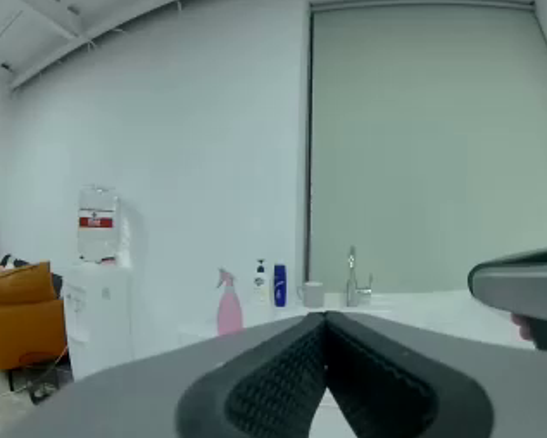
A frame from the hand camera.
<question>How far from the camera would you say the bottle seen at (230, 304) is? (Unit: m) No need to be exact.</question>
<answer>approximately 0.8 meters</answer>
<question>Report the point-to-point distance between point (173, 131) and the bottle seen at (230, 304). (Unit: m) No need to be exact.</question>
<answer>approximately 1.1 meters</answer>
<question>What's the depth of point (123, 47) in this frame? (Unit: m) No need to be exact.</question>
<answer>approximately 1.8 meters</answer>
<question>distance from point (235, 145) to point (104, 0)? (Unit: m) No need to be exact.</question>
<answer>approximately 1.9 meters</answer>
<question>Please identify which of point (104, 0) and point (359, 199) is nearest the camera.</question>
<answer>point (359, 199)</answer>
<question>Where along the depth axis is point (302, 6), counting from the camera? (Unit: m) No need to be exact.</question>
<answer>approximately 1.2 meters</answer>
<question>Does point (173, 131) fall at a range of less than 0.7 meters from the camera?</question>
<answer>no</answer>
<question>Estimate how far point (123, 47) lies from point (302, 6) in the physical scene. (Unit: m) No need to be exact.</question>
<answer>approximately 1.5 meters</answer>
